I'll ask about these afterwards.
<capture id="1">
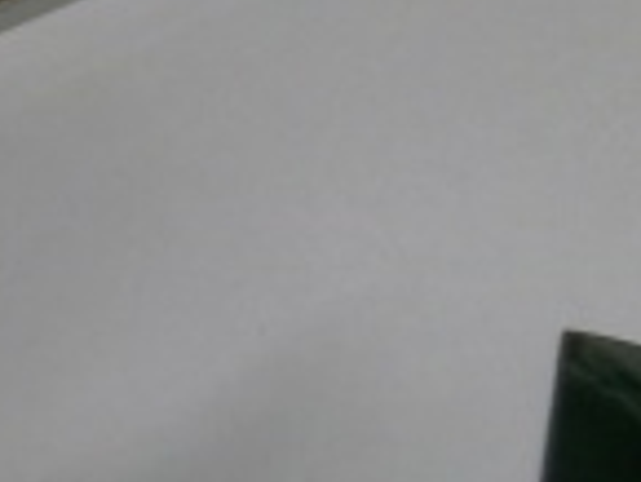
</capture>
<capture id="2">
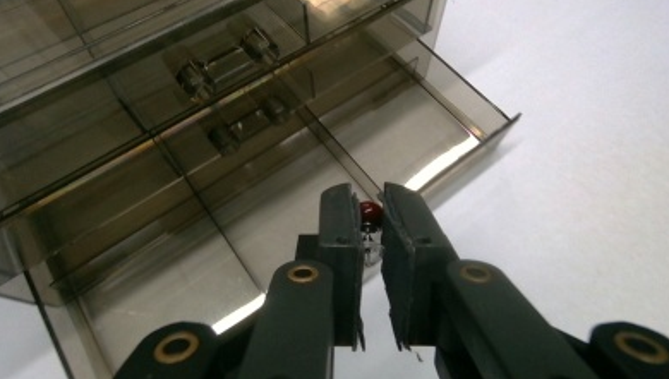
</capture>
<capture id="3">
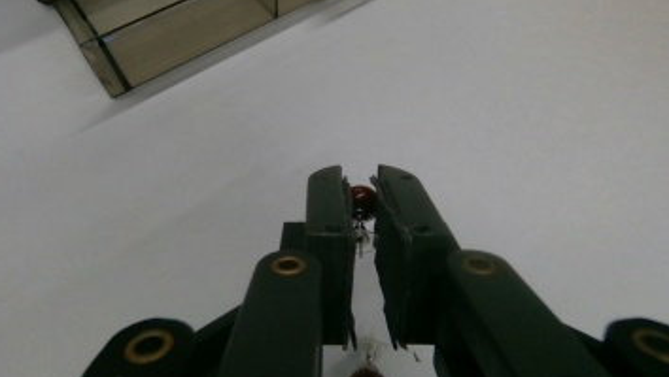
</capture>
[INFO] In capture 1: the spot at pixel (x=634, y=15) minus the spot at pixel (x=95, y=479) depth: 9.1 centimeters.
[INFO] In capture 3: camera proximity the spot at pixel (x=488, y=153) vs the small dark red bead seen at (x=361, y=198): The small dark red bead seen at (x=361, y=198).
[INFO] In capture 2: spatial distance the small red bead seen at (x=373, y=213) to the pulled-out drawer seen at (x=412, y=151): 11.5 centimeters.
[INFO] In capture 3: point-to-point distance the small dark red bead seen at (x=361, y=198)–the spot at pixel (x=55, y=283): 10.6 centimeters.
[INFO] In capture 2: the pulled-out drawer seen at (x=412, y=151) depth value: 21.0 centimeters.
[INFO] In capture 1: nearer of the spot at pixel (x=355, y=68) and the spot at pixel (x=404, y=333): The spot at pixel (x=404, y=333).
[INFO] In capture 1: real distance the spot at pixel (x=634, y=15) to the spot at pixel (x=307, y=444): 12.8 centimeters.
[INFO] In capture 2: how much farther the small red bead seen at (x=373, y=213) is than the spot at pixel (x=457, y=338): 3.4 centimeters.
